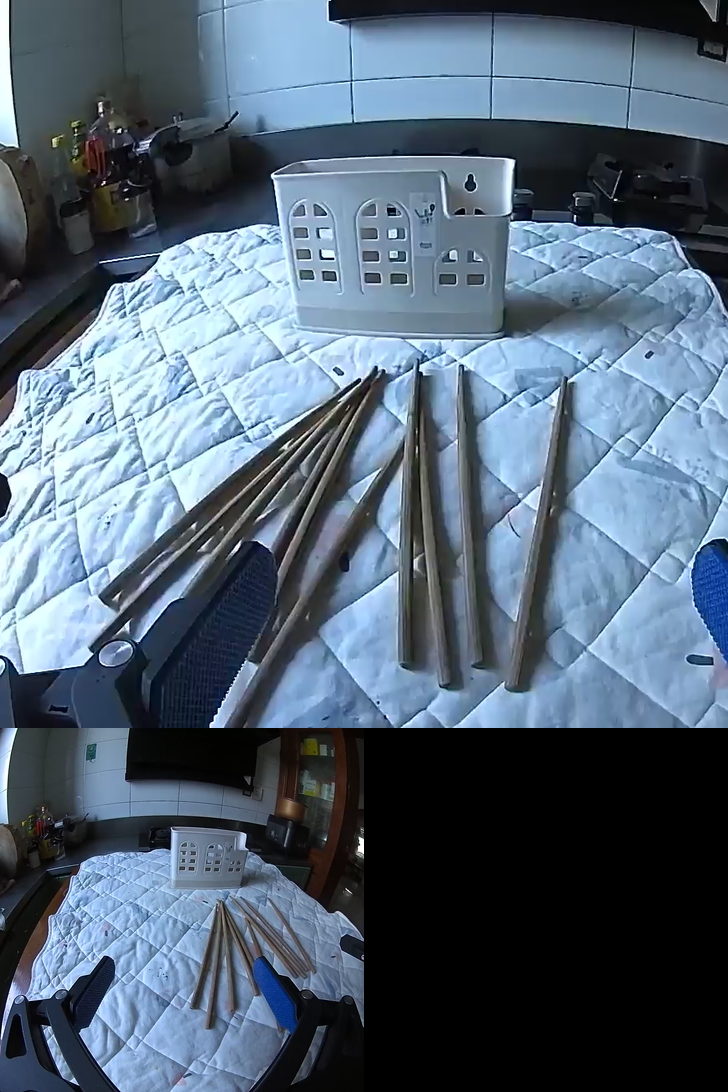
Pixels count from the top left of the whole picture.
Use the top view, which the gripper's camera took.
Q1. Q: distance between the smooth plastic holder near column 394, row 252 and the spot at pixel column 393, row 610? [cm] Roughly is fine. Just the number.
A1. 28

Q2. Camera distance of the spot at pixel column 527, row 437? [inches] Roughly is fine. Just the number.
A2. 13

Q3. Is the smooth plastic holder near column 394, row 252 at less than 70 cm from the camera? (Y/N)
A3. Y

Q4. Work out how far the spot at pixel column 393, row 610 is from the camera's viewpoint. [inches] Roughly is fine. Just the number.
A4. 9

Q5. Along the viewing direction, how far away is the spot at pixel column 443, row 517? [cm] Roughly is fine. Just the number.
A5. 27

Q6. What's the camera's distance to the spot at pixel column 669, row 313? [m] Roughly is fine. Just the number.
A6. 0.43

